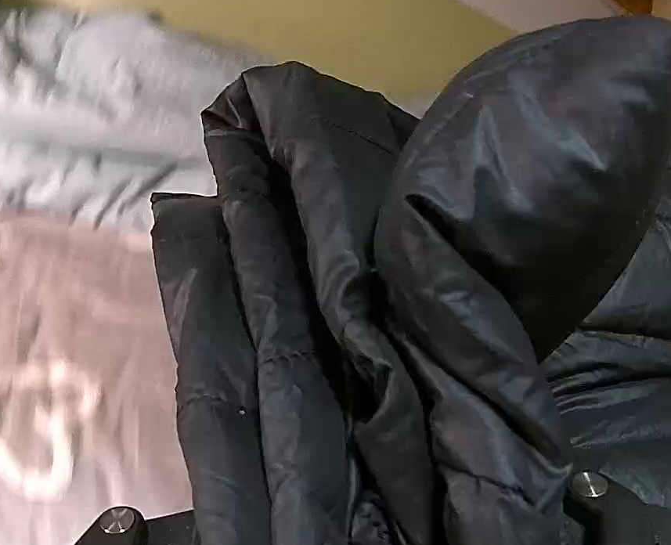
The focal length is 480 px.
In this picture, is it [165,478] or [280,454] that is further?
[165,478]

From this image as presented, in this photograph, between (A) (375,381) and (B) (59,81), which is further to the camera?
(B) (59,81)

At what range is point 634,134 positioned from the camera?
0.065 meters

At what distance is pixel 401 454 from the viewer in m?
0.069

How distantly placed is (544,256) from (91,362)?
17.22 inches

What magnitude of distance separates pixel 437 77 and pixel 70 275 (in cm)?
91.9

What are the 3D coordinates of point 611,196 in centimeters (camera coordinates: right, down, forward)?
(4.5, -1.3, 7.0)

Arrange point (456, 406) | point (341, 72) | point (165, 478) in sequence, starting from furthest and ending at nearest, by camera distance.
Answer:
point (341, 72)
point (165, 478)
point (456, 406)

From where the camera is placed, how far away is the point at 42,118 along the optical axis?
20.13 inches

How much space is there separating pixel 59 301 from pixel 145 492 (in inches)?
9.78

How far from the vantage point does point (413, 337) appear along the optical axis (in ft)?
0.252

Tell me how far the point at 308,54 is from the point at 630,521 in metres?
1.037

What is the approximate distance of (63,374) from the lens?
381 mm

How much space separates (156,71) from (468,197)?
65.0 centimetres

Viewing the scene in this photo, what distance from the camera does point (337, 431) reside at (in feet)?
0.251

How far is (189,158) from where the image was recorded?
2.040ft

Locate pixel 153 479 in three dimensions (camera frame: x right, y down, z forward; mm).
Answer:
(-145, 155, 326)

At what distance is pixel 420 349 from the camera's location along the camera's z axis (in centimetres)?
7.6

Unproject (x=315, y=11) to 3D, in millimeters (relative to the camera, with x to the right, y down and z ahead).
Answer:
(-61, -548, 916)

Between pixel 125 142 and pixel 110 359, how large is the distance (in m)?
0.292

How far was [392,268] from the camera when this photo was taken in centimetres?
7.8

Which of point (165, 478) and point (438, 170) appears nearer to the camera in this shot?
point (438, 170)

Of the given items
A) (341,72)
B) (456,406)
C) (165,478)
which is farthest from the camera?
(341,72)
